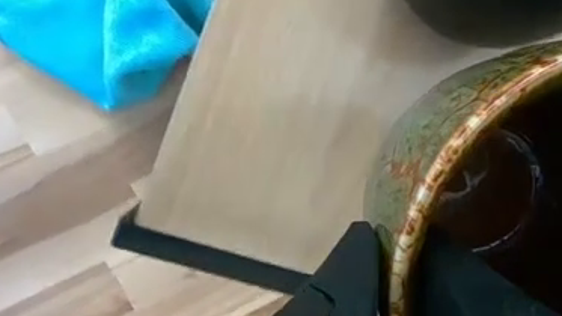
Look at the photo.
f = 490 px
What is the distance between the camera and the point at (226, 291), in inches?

16

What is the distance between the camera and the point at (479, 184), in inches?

6

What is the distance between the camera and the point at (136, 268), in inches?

15

